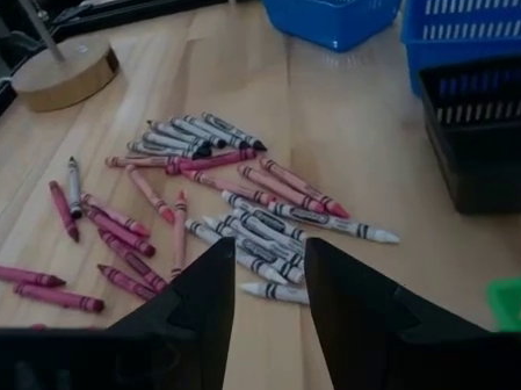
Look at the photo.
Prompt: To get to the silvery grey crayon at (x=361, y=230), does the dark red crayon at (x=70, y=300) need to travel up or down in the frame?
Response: Up

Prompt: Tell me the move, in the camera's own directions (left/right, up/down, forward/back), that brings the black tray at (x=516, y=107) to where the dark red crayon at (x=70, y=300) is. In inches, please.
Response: 12.4 inches to the left; 5.3 inches down; 0.3 inches back

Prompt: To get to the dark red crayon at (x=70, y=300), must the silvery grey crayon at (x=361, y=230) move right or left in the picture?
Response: Left

